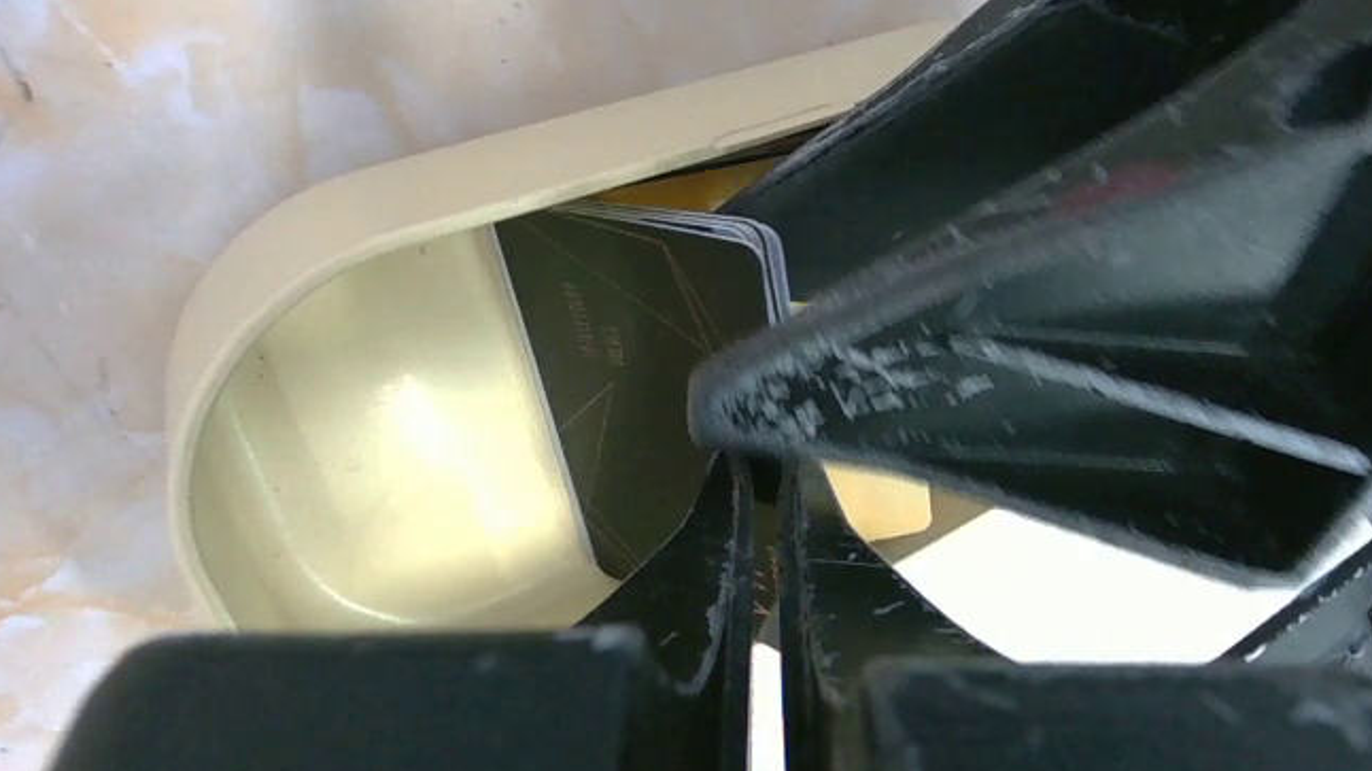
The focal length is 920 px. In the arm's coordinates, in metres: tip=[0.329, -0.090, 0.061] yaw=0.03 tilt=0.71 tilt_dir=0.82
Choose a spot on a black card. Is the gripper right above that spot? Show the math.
Black card: pixel (623, 357)
Spot straight below the gripper: (643, 369)
Gap right in the picture ≈ -0.015 m
Gap up in the picture ≈ 0.016 m
Picture right, in the arm's axes = (cos(yaw), sin(yaw)) = (cos(0.03), sin(0.03)) = (1.000, 0.030)
Picture up, in the arm's axes = (-sin(yaw), cos(yaw)) = (-0.030, 1.000)
Move = gap right * picture right + gap up * picture up = -0.015 * (1.000, 0.030) + 0.016 * (-0.030, 1.000) = (-0.015, 0.016) m
Goal = tip + move = (0.329, -0.090) + (-0.015, 0.016) = (0.314, -0.074) m
Length of the move = sqrt((-0.015)^2 + 0.016^2) = 0.022 m
Lined up (within 0.02 m)? 0.022 >= 0.02, so no
